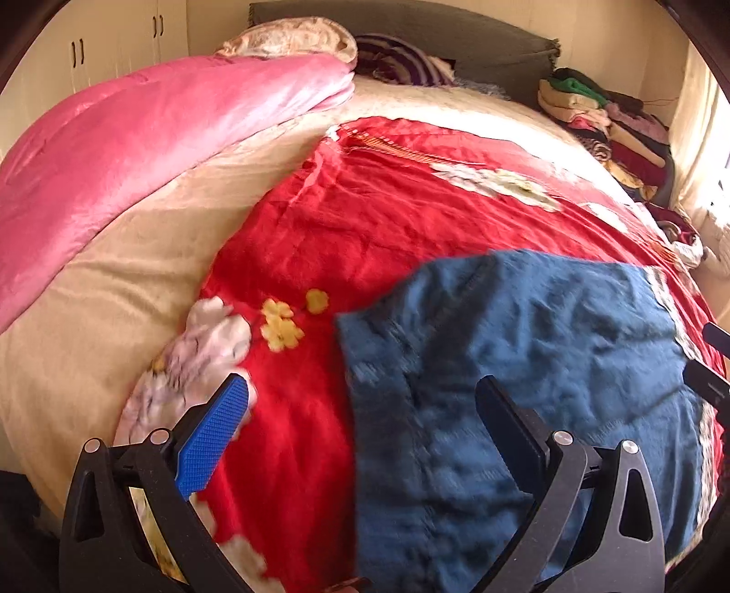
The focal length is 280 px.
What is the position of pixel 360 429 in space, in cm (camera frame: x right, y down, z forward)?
(-0.1, 6.7, 13.7)

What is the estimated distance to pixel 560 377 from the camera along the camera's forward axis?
15.4 cm

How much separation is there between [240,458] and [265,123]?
0.552m

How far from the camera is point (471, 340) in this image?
6.14 inches

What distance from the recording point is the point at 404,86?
36.90 inches

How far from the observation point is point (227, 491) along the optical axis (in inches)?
4.29

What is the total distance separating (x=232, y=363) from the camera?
0.501ft

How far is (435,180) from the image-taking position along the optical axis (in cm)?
31.0

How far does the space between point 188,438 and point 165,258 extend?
23.1 cm

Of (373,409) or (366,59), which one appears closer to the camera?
(373,409)

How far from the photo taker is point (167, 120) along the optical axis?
0.282 m

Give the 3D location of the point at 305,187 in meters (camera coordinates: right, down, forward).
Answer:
(-0.056, -0.113, 0.258)

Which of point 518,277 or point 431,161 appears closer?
point 518,277

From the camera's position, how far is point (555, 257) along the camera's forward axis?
222 mm

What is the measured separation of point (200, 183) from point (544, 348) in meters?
0.446

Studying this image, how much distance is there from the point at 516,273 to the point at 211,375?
21.4 centimetres

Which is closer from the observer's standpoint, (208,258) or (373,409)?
(373,409)
